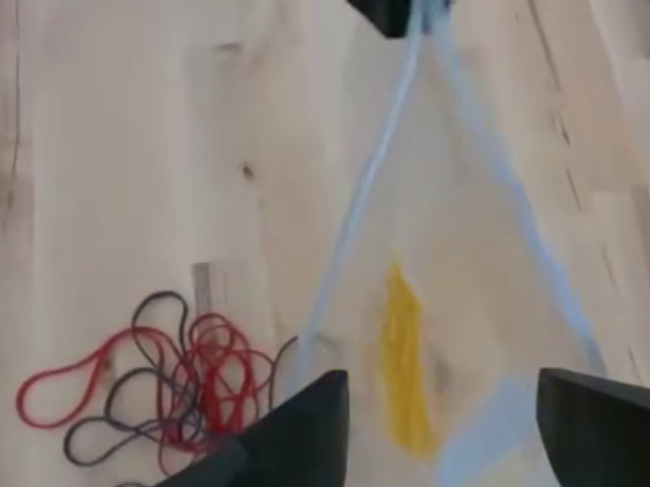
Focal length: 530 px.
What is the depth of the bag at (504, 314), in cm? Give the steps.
Real span ≈ 17.5 cm
Endpoints: (333, 256), (598, 347)
Apparent span = √((598 - 333)² + (347 - 256)²) = 280 px
Depth = focal length · real span / apparent span = 530 · 17.5 / 280 = 33.1 cm
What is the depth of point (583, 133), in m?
0.371
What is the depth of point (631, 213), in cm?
35.8
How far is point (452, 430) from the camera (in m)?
0.308
